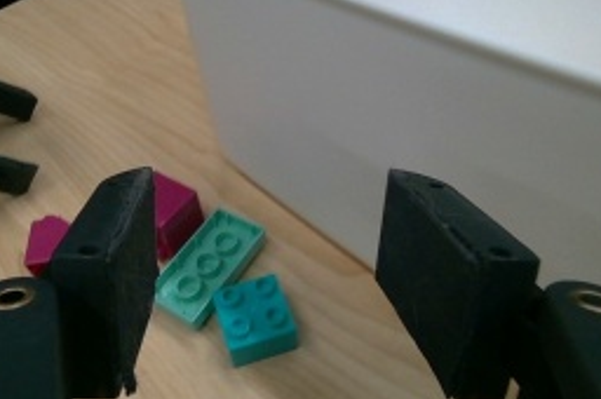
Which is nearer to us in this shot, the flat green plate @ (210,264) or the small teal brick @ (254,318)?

The small teal brick

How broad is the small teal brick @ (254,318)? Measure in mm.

Approx. 31 mm

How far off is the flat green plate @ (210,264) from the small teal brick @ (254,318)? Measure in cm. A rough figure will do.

Approx. 5 cm

